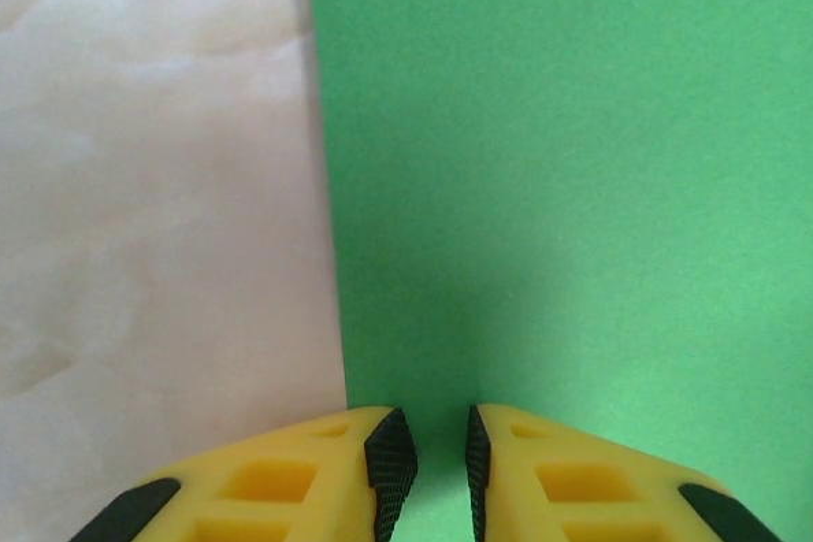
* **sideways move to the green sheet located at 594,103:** right 2.4 cm
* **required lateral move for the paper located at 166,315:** left
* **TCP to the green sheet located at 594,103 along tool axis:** 1.0 cm
